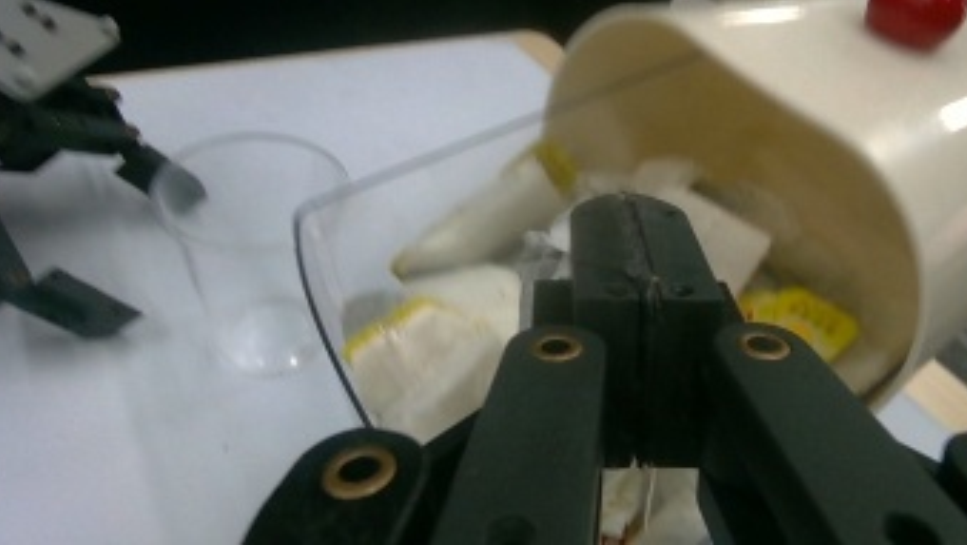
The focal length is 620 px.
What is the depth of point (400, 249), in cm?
18.7
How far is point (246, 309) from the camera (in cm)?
24.2
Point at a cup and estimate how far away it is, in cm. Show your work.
Position in the image: (235, 184)
Edge pixels: (222, 357), (255, 131)
Apparent size = √((255 − 222)² + (357 − 131)²) = 228 px
Actual size ≈ 10.1 cm
Distance = focal length × actual size / apparent size = 620 × 10.1 / 228 = 27.5 cm
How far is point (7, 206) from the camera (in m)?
0.32
